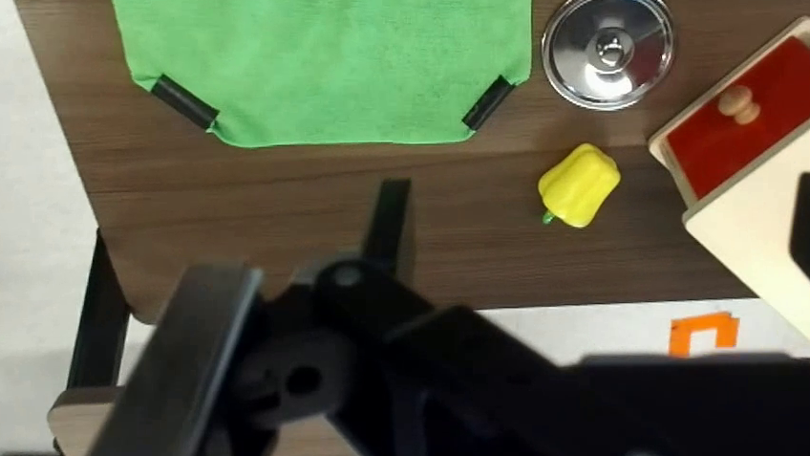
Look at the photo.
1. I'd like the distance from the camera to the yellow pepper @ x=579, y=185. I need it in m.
0.523
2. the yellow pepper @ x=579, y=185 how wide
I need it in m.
0.050
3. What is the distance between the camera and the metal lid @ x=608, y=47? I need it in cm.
50.8
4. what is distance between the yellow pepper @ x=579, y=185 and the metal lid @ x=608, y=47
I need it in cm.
10.5
